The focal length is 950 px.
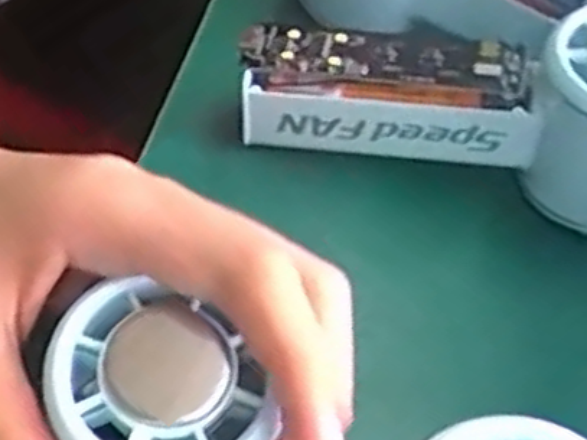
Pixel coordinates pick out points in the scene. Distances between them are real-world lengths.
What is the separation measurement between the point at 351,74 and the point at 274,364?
14.2cm

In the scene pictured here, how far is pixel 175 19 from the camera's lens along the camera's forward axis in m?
0.547

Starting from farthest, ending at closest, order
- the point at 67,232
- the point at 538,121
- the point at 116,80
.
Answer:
the point at 116,80, the point at 538,121, the point at 67,232

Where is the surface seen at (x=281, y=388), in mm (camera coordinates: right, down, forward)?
(-3, 37, 207)

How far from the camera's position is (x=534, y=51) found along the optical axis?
1.074ft

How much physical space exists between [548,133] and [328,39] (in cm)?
7.9

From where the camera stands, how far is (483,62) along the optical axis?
317 millimetres

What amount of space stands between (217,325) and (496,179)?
6.14 inches

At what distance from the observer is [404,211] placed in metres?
0.362

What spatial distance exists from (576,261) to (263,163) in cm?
11.8

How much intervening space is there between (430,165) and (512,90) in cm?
4.2

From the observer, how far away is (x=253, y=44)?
33.1 cm

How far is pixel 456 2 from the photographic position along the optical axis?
373 millimetres

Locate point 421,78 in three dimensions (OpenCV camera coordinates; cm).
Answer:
(4.2, -4.6, 32.0)

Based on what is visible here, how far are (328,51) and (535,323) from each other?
128 mm

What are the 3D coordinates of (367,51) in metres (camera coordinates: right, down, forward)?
(0.024, -0.057, 0.325)

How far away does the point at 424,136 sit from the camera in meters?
0.332

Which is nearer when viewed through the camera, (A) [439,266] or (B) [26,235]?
(B) [26,235]

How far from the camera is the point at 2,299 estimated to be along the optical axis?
0.231 metres

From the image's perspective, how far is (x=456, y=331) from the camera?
0.378m

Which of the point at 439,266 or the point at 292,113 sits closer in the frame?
the point at 292,113

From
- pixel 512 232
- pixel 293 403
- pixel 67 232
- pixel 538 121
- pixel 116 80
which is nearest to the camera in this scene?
pixel 293 403
